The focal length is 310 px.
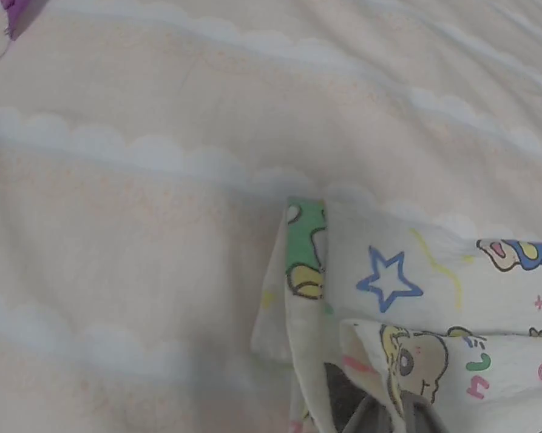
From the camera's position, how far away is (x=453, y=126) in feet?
0.505

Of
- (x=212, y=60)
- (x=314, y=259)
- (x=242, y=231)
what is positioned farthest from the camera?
(x=212, y=60)

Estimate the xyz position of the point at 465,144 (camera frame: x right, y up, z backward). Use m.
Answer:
(0.106, 0.043, -0.151)

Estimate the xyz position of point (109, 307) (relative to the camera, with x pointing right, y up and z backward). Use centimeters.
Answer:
(-6.3, -3.3, -12.0)

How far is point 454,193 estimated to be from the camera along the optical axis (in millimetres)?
142

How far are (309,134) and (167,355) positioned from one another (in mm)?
108

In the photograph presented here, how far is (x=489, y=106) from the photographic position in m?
0.162

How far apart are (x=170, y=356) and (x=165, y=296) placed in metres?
0.022

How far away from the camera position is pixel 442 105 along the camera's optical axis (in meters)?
0.157

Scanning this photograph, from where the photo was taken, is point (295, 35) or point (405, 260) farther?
point (295, 35)

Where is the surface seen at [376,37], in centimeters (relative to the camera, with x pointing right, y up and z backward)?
(5.5, 10.8, -16.7)

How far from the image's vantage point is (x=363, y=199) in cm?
13.7

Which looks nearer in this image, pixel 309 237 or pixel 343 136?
pixel 309 237

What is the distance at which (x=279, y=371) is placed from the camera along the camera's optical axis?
0.379ft

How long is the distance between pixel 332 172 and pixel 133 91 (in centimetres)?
9.9

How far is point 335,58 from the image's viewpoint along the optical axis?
0.159 metres

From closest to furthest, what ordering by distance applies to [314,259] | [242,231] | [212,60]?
[314,259], [242,231], [212,60]

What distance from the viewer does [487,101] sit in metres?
0.162

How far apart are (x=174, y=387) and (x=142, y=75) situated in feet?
0.437

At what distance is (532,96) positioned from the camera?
0.172 metres

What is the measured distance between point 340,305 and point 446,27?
0.205 meters

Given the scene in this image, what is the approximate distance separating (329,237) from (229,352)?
0.188 feet

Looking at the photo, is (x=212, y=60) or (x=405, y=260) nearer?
(x=405, y=260)
